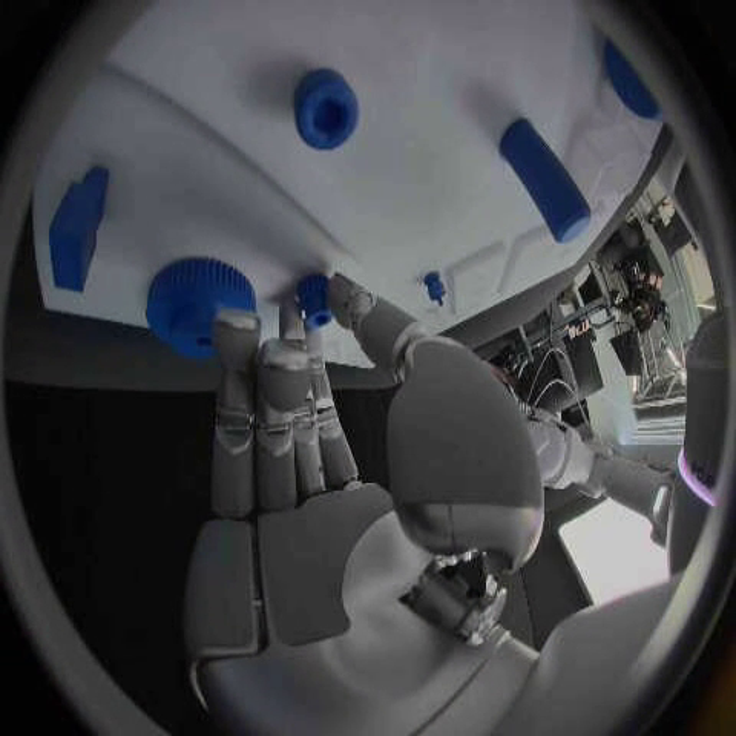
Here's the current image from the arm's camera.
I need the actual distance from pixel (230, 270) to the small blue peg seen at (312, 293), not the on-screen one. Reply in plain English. About 0.045 m, straight-line.
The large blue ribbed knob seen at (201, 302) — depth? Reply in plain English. It's about 0.076 m away.
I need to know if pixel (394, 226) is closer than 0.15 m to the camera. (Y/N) Y
